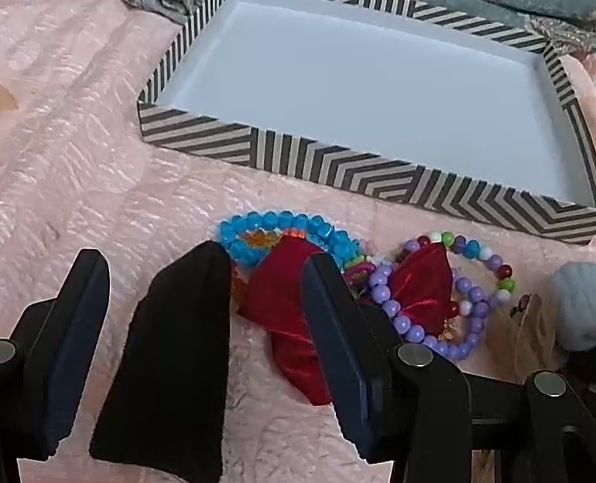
What depth does the camera see the spot at pixel 556,136 at, in m? Format: JSON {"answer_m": 0.362}
How far is the spot at pixel 72,435 located from the spot at pixel 90,39, in m? Format: JSON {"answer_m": 0.343}
Report the point-to-point distance between the spot at pixel 20,205 and the spot at pixel 108,51. Give it in m. Format: JSON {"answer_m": 0.176}
